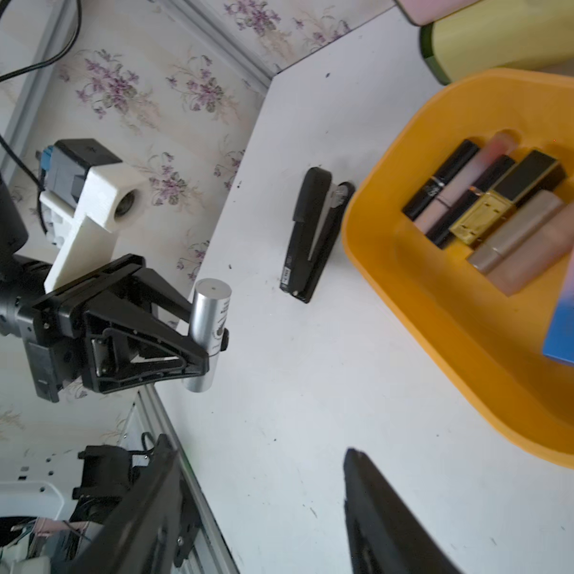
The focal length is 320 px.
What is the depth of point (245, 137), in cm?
79.0
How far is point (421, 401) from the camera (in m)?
0.266
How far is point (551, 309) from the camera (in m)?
0.216
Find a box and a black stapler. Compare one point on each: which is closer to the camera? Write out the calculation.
Box: pixel (439, 318), depth ≈ 25.7 cm
Black stapler: pixel (314, 233), depth ≈ 39.2 cm
Depths: 25.7 < 39.2
Closer: box
